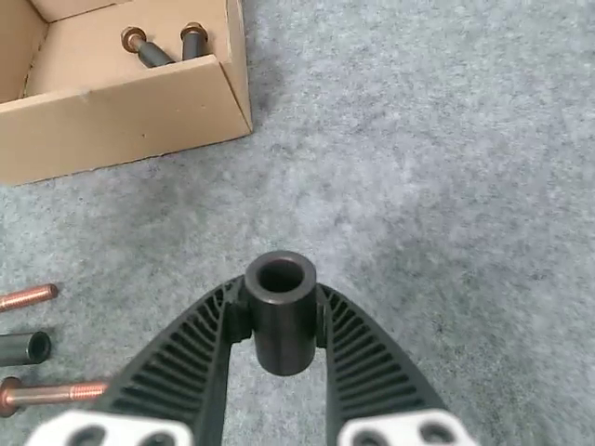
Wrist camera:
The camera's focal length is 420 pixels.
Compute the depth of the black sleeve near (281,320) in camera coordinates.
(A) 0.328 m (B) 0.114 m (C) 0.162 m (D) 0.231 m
(B) 0.114 m
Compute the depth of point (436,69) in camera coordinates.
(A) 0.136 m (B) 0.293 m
(B) 0.293 m
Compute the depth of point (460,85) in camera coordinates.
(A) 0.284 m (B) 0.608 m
(A) 0.284 m
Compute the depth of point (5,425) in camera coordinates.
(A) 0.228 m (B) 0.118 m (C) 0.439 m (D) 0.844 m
(A) 0.228 m
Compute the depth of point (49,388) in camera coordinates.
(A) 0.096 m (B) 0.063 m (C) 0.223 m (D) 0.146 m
(C) 0.223 m
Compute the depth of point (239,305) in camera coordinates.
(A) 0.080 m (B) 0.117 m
(B) 0.117 m
